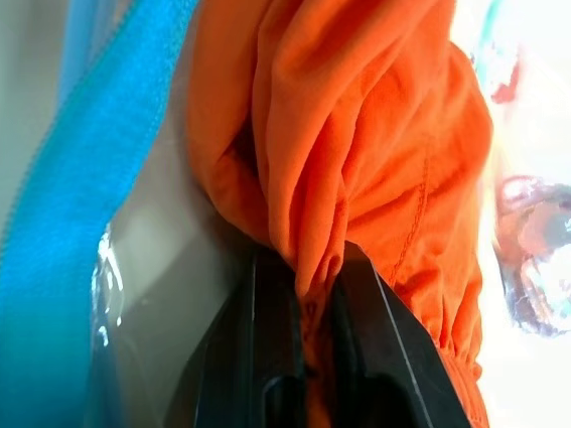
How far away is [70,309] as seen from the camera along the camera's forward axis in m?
0.065

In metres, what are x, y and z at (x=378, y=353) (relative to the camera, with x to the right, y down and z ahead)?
(0.014, 0.021, 0.061)

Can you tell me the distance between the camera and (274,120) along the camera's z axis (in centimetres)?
6.5

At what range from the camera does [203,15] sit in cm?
6.9

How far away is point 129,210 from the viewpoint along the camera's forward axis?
0.074 m

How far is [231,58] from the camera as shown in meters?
0.069

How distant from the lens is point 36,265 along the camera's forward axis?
60mm

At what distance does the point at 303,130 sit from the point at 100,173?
0.035 m

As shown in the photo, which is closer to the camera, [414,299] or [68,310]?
[68,310]

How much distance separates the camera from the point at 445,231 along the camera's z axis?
0.400ft

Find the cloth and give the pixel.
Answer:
[358, 125]

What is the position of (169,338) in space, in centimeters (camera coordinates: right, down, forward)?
(-2.3, 2.5, 7.7)

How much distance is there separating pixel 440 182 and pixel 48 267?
4.08 inches

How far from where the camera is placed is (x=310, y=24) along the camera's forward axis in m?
0.063

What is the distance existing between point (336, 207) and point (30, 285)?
51 millimetres

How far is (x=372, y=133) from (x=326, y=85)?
0.021 meters
